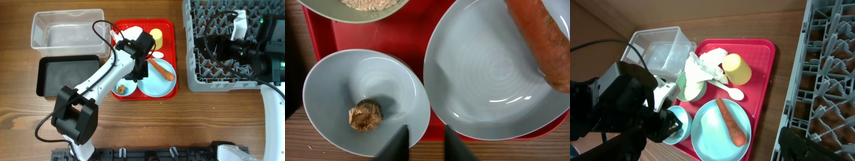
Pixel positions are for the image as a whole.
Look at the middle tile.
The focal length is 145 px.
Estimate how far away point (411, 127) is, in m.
0.164
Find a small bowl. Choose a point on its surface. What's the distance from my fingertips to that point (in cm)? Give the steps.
Where the fingertips would meet: pixel (426, 132), depth ≈ 9.5 cm
Small bowl: pixel (329, 98), depth ≈ 14.6 cm
Forward = object depth - fingertip depth = 14.6 - 9.5 = 5.1 cm
Right of the fingertips ≈ -9.9 cm
Down from the fingertips ≈ -1.6 cm
Distance = √(forward² + right² + down²) = √(5.1² + (-9.9)² + (-1.6)²) = 11.3 cm
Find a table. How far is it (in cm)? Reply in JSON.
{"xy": [311, 150], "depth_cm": 21.8}
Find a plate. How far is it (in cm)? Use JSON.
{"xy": [494, 76], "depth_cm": 17.3}
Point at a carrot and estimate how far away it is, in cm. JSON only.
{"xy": [540, 40], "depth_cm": 12.6}
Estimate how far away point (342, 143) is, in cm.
15.3
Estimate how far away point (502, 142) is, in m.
0.218
